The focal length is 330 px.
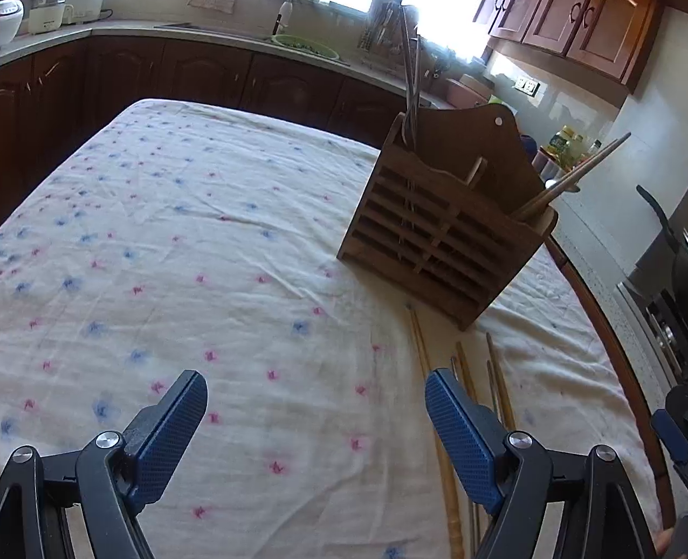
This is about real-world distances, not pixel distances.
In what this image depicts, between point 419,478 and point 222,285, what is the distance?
0.186 m

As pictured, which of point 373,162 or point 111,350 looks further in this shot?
point 373,162

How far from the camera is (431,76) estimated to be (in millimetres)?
1432

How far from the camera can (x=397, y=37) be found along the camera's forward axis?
1.254 metres

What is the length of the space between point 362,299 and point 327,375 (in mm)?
84

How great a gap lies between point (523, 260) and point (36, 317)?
0.354m

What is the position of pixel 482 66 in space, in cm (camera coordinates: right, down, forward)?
(86.9, -127.4, 158.4)

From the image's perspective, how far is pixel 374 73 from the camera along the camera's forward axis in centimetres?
122.3

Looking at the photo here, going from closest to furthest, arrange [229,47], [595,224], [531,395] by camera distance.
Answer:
[531,395] → [595,224] → [229,47]

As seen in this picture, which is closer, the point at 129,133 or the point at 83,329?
the point at 83,329

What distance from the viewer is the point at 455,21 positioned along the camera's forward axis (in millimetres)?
1439

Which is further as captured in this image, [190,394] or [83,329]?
[83,329]

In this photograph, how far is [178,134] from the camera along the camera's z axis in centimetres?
36.5

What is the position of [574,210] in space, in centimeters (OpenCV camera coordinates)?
(72.8, -21.5, 84.6)

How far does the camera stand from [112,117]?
102.4 cm

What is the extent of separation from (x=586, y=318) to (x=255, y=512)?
558mm

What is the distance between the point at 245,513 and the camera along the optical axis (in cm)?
12.9

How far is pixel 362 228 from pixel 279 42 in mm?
1301

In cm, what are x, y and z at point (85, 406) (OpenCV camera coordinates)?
(-13.5, 6.8, 12.7)

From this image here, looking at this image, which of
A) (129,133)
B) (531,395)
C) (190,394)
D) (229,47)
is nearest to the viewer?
(190,394)

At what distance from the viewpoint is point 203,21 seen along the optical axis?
118.6 centimetres

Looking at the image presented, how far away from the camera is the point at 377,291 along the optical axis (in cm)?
28.9

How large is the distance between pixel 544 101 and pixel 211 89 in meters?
1.486
